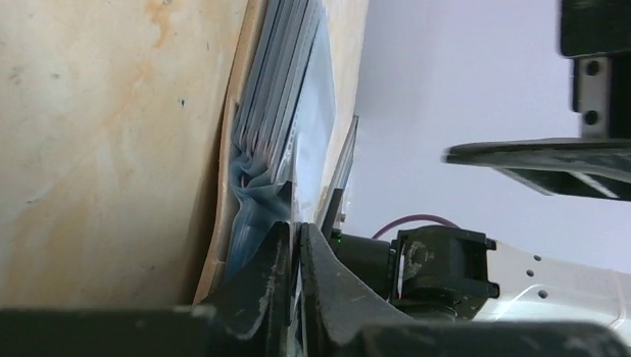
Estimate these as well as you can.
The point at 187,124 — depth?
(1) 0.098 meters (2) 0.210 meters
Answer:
1
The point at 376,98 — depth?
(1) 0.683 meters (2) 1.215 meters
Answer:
1
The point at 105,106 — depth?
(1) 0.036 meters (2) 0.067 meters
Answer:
2
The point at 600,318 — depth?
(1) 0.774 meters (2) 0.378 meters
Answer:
2
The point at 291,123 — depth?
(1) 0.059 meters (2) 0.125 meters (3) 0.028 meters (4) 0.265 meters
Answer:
2
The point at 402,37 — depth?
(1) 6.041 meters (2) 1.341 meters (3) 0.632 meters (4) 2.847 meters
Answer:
3
